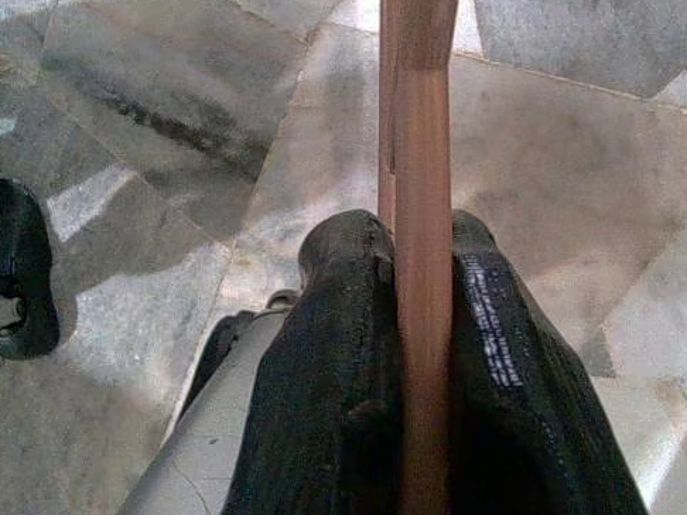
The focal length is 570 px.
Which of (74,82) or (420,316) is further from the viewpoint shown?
(74,82)

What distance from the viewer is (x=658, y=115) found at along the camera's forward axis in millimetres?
638

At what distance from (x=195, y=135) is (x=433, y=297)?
0.601 metres

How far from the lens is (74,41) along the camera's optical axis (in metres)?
0.607

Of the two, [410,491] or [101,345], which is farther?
[101,345]

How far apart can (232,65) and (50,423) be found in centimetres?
44.8

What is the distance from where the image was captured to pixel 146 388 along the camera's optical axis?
2.169 feet

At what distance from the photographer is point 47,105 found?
61.6 centimetres

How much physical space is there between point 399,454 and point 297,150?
587mm

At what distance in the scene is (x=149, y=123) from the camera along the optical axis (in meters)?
0.622

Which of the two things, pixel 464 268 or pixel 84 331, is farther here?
pixel 84 331

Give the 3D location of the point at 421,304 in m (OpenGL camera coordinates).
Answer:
(0.009, -0.005, -0.066)

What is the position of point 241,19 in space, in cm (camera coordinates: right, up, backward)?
(-11.1, 25.8, -60.9)

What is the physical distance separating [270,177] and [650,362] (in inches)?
19.75

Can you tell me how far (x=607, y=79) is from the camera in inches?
24.77

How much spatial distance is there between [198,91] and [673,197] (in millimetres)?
557

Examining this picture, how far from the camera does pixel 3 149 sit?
0.621 m

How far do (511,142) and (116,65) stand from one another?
0.441 m

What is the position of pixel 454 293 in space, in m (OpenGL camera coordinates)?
(0.013, -0.004, -0.069)

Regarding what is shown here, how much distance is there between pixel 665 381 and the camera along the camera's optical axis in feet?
2.251

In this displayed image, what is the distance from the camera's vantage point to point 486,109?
0.629 meters
